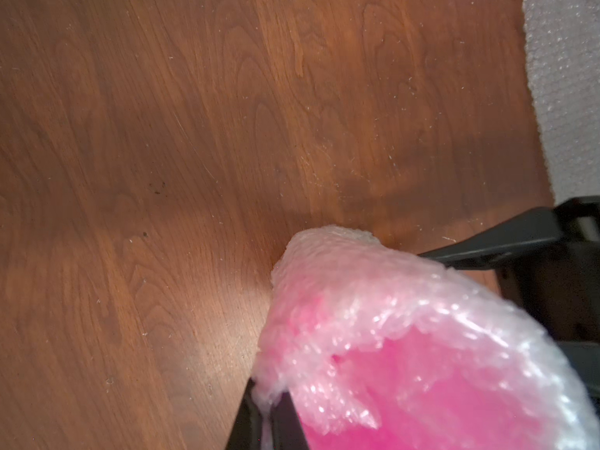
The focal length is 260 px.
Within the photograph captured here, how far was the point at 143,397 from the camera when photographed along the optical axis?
0.203 meters

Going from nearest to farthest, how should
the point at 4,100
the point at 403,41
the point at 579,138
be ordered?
1. the point at 4,100
2. the point at 403,41
3. the point at 579,138

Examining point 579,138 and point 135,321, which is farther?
point 579,138

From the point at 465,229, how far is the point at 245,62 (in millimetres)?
275

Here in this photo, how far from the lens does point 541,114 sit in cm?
33.1

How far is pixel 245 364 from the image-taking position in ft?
0.755

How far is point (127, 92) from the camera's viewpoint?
0.633 ft

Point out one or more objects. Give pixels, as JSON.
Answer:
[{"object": "clear bubble wrap", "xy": [345, 276]}]

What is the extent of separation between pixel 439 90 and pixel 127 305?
35.0cm

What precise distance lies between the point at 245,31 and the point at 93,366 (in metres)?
0.289

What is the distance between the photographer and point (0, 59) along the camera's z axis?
16.5cm

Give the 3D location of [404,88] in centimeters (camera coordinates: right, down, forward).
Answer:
(10.0, -12.6, 27.5)

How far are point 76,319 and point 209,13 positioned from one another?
256 millimetres

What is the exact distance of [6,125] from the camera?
16.7 cm

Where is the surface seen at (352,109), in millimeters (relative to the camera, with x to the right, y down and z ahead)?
(47, -102, 257)

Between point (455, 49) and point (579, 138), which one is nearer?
point (455, 49)

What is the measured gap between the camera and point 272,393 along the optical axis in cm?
8.1

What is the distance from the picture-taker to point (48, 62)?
0.175 meters
